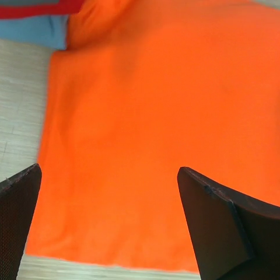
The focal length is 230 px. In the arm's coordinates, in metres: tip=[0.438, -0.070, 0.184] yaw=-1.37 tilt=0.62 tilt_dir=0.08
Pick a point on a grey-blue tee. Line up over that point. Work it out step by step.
Grey-blue tee: at (17, 29)
Spot straight below the gripper: (102, 121)
Gap right in the picture ≈ -0.096 m
Gap up in the picture ≈ 0.111 m
Picture right, in the arm's axes = (cos(yaw), sin(yaw)) = (cos(-1.37), sin(-1.37)) = (0.199, -0.980)
Picture up, in the arm's axes = (-sin(yaw), cos(yaw)) = (0.980, 0.199)
Move = gap right * picture right + gap up * picture up = -0.096 * (0.199, -0.980) + 0.111 * (0.980, 0.199) = (0.090, 0.116) m
Target = tip + move = (0.438, -0.070) + (0.090, 0.116) = (0.528, 0.046) m
Length of the move = sqrt(0.090^2 + 0.116^2) = 0.147 m
Lined up before the move (within 0.02 m)? 0.147 >= 0.02, so no
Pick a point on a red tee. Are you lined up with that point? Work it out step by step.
Red tee: at (5, 9)
Spot straight below the gripper: (102, 121)
Gap right in the picture ≈ -0.096 m
Gap up in the picture ≈ 0.125 m
Picture right, in the arm's axes = (cos(yaw), sin(yaw)) = (cos(-1.37), sin(-1.37)) = (0.199, -0.980)
Picture up, in the arm's axes = (-sin(yaw), cos(yaw)) = (0.980, 0.199)
Move = gap right * picture right + gap up * picture up = -0.096 * (0.199, -0.980) + 0.125 * (0.980, 0.199) = (0.103, 0.119) m
Target = tip + move = (0.438, -0.070) + (0.103, 0.119) = (0.541, 0.049) m
Length of the move = sqrt(0.103^2 + 0.119^2) = 0.157 m
Lined up (within 0.02 m)? 0.157 >= 0.02, so no
